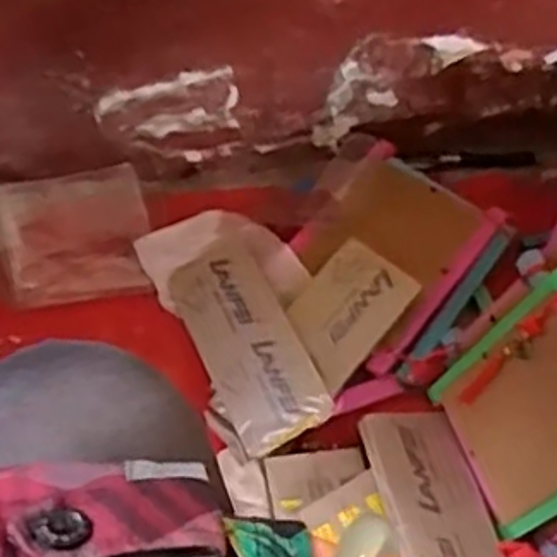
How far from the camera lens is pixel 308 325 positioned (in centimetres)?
90.4

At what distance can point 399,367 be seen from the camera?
888 millimetres

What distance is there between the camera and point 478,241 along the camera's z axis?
936 mm

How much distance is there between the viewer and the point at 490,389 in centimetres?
79.5

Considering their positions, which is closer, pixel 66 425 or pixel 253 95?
pixel 66 425

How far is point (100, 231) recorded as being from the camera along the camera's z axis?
972 mm

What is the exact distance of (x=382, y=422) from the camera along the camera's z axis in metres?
0.831

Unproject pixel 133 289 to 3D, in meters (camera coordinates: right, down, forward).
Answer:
(-0.146, 0.011, 0.967)

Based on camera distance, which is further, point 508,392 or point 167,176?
point 167,176

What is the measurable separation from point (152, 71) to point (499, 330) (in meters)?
0.405

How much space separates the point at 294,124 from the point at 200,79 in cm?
11.8

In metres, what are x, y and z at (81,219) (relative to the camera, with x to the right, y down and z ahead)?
(-0.199, -0.060, 0.977)

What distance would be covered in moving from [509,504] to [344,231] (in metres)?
0.316

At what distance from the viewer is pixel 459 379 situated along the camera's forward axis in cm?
83.6

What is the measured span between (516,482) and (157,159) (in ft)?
1.643

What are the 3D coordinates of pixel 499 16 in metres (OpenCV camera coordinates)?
(0.202, -0.239, 0.882)

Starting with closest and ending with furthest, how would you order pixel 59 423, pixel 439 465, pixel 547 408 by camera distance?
pixel 59 423
pixel 547 408
pixel 439 465

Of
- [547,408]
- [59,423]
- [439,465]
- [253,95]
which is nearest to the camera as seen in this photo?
[59,423]

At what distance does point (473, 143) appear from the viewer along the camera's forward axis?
3.372ft

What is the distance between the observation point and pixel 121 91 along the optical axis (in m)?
0.936

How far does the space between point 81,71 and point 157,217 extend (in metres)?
0.158

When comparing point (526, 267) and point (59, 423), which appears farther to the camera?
point (526, 267)

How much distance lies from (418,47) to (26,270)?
1.426 ft
